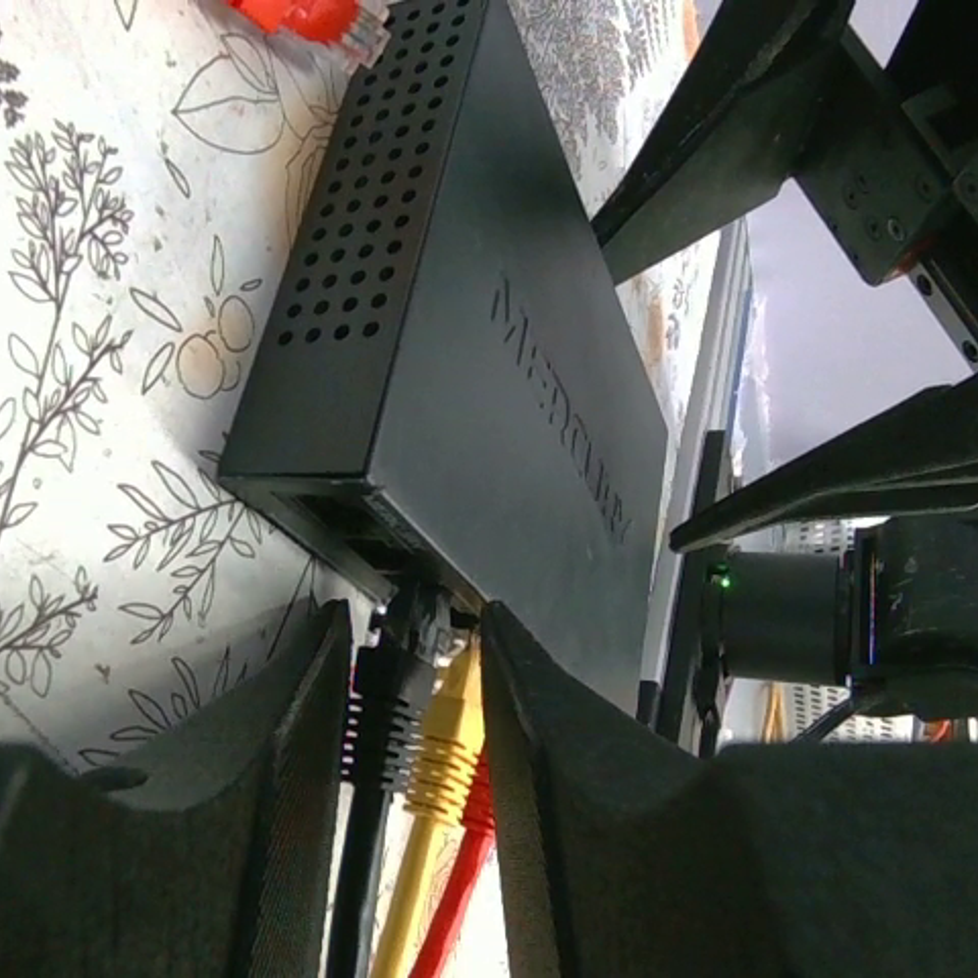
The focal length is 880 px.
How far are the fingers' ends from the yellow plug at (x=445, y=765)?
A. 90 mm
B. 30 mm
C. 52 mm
B. 30 mm
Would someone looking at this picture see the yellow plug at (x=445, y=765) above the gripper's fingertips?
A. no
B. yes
A. no
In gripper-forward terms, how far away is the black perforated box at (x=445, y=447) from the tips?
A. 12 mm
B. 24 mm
A. 12 mm
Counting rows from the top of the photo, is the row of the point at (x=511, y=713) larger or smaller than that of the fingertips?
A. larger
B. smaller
A. larger
